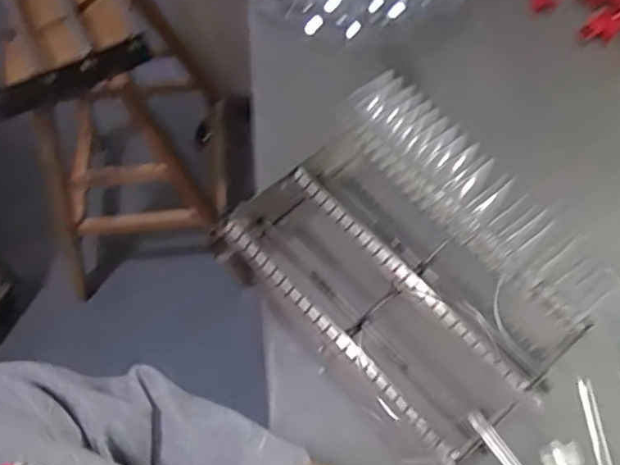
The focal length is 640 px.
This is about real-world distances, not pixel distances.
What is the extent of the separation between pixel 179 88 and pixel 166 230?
33.0cm

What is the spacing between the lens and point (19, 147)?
121.0 cm

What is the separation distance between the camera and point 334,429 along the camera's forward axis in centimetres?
59.5

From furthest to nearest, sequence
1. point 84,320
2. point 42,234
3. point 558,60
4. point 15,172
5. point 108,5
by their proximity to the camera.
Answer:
point 84,320 > point 42,234 > point 15,172 > point 108,5 > point 558,60

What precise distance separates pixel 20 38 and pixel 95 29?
0.401ft

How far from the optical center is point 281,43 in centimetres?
89.5

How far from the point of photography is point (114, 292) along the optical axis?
1539mm

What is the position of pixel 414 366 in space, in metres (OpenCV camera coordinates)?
(0.099, 0.126, 0.596)

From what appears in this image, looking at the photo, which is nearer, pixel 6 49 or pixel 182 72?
pixel 6 49

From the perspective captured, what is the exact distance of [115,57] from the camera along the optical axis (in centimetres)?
93.8

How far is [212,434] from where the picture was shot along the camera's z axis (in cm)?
35.6

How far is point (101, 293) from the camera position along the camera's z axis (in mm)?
1527

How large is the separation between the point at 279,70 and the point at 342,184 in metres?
0.247

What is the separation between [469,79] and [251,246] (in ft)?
1.403

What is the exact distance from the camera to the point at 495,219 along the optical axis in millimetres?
619

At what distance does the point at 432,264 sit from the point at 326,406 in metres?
0.175

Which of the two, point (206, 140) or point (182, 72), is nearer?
point (182, 72)

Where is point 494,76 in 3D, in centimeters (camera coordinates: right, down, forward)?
(24.3, -20.5, 84.9)

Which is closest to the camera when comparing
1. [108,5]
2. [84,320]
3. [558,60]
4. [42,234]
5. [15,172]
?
[558,60]

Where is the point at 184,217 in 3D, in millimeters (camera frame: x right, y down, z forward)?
(-268, -31, 1370)

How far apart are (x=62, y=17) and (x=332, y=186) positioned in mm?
609

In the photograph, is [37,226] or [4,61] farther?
[37,226]

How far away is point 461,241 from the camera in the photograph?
2.031 feet
